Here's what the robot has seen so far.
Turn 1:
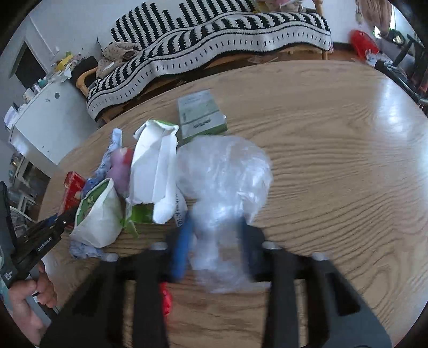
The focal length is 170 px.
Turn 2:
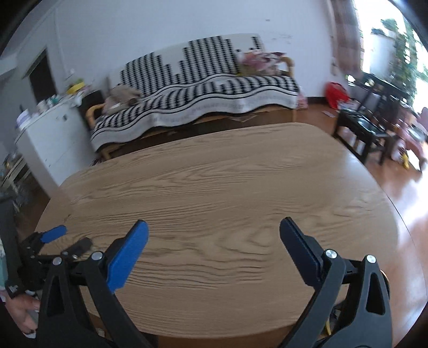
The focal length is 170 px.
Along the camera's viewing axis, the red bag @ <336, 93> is 1494 mm out.
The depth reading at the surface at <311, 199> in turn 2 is 279 mm.
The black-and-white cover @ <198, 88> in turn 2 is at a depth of 1045 mm.
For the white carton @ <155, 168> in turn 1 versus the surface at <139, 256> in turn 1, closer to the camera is the surface at <139, 256> in turn 1.
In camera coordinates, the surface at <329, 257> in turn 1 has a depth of 98 mm.
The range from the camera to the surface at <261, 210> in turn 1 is 139 mm.
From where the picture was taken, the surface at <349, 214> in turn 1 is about 107 mm away.
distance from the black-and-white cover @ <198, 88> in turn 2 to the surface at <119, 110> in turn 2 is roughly 689 mm
